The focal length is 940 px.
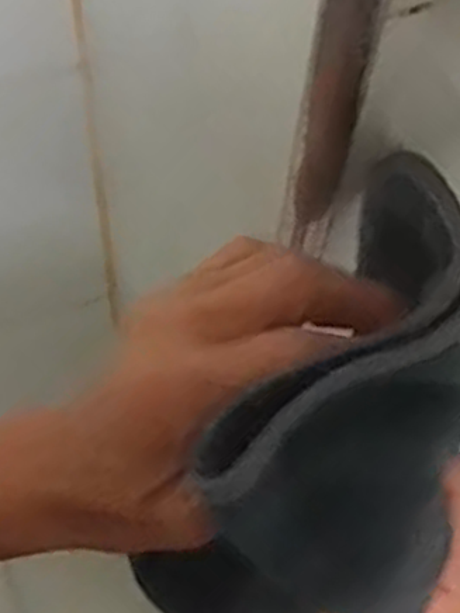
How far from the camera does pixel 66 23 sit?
21.62 inches

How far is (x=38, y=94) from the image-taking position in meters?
0.588

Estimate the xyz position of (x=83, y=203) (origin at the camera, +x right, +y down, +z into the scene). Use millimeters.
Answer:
(-107, -75, 691)

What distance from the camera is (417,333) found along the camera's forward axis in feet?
0.773

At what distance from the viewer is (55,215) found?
27.61 inches

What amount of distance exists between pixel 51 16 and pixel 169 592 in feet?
1.146

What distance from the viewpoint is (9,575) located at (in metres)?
1.166

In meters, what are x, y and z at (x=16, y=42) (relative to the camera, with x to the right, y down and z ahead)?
(-0.122, -0.149, 0.543)

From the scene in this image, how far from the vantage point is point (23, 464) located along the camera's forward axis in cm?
29.0

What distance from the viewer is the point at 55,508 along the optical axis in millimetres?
282

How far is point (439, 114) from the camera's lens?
0.287m

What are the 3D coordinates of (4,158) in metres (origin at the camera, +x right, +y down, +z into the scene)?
(-0.149, -0.097, 0.628)

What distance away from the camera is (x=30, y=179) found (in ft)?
2.151
